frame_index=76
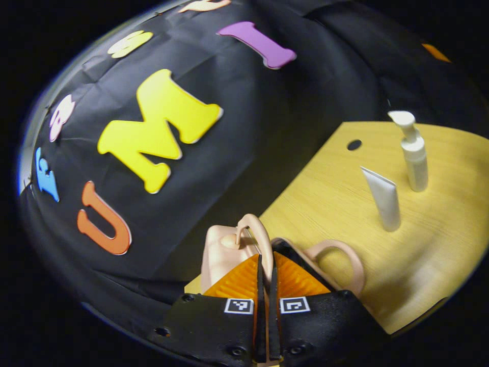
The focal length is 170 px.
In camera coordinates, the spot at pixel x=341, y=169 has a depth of 38.5cm.
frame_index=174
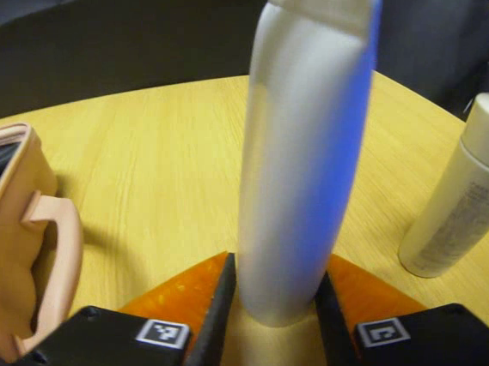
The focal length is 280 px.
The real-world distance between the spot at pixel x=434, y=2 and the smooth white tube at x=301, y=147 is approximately 54.0cm.
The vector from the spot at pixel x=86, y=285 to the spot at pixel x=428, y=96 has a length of 64.5cm.
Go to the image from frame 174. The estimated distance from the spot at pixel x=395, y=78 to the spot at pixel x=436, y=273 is 46.0cm.
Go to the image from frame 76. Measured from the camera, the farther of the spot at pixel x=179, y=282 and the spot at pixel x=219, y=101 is the spot at pixel x=179, y=282.
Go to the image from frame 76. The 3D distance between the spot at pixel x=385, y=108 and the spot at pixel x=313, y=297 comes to 83.3cm.
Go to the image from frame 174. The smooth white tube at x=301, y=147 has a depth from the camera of 6.3cm.
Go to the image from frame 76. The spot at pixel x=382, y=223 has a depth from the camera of 21.0cm.
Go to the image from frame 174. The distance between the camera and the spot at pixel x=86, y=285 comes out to 14.1cm.
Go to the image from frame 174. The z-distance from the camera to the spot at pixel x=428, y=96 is 45.6cm.
